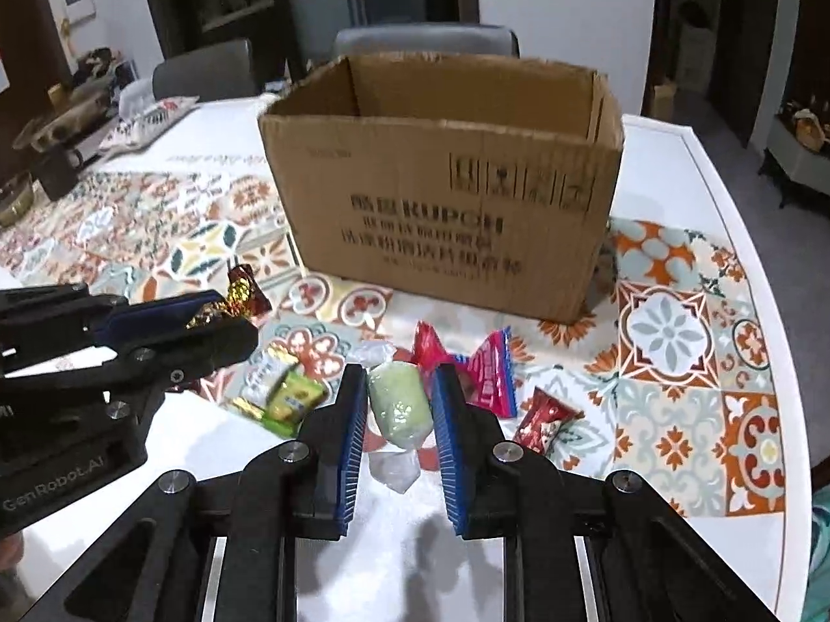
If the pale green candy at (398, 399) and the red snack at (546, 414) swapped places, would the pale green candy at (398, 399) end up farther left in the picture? No
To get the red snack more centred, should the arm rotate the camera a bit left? No
